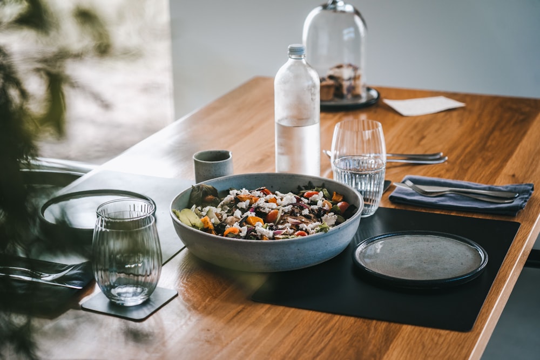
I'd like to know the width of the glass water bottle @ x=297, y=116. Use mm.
Around 79 millimeters across.
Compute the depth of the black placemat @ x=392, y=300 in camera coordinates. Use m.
It's about 1.291 meters away.
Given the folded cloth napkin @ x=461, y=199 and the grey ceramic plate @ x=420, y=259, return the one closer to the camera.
The grey ceramic plate is in front.
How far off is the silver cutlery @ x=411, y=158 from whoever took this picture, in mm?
It's roughly 1838 millimeters from the lens.
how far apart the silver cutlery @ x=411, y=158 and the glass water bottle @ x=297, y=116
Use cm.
The distance is about 28.7 centimeters.
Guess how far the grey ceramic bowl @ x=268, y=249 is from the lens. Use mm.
Approximately 1324 millimeters.
